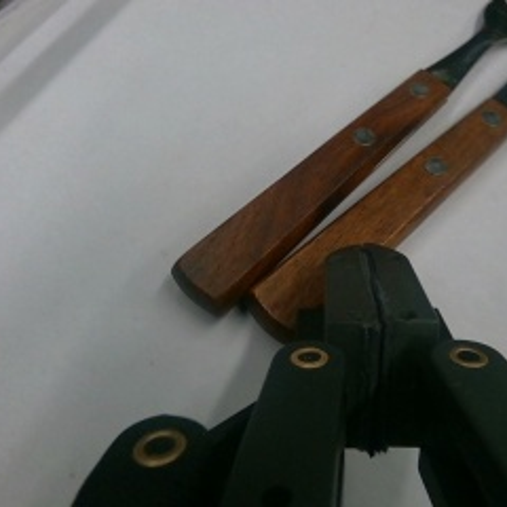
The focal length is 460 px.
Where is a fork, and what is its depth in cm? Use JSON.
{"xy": [339, 159], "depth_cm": 12.2}
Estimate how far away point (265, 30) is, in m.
0.155
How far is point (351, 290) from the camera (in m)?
0.082
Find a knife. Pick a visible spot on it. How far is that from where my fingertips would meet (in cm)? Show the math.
Where the fingertips would meet: at (360, 284), depth ≈ 11.4 cm
Knife: at (421, 180), depth ≈ 12.1 cm
Ahead = object depth - fingertip depth = 12.1 - 11.4 = 0.7 cm
Right of the fingertips ≈ 1.7 cm
Down from the fingertips ≈ -2.7 cm
Total distance = √(ahead² + right² + down²) = √(0.7² + 1.7² + (-2.7)²) = 3.3 cm
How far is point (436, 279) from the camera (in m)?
0.120
